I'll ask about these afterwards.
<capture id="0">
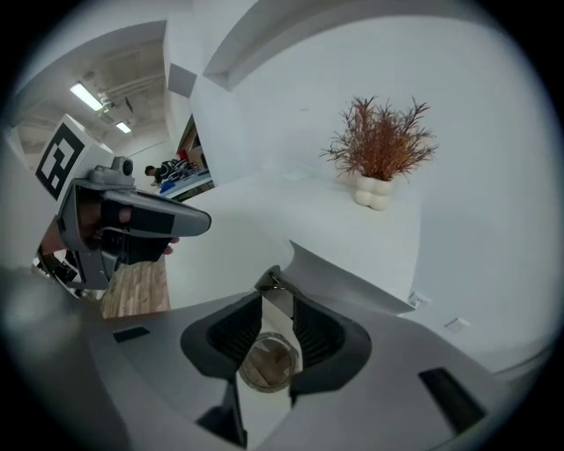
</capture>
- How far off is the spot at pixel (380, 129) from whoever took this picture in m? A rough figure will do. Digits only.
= 0.21
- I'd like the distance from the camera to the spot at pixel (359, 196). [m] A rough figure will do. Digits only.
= 0.32
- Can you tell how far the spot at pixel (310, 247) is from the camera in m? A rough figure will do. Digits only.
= 0.24
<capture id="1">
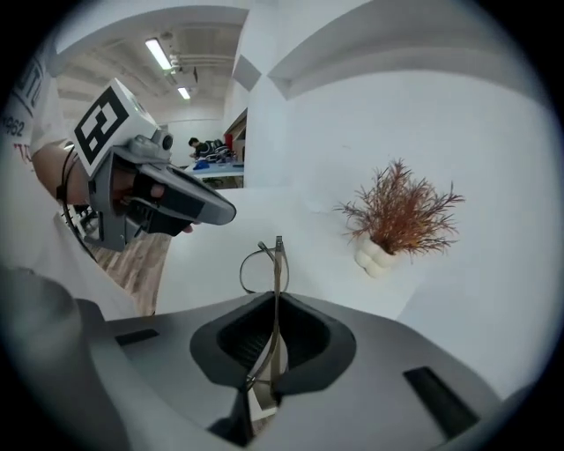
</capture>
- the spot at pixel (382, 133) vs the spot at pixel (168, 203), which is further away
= spot at pixel (382, 133)
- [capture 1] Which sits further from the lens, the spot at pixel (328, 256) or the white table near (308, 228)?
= white table near (308, 228)
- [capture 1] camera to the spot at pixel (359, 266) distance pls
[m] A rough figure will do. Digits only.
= 0.32
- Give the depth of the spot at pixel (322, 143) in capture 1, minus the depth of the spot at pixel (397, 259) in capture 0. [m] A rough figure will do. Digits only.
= 0.34
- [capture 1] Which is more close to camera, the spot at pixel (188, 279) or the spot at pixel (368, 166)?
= spot at pixel (188, 279)
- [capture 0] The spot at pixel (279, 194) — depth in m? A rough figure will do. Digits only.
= 0.45
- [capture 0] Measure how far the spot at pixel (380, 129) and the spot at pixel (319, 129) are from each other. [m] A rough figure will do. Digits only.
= 0.26
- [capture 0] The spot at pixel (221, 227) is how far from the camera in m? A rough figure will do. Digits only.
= 0.34
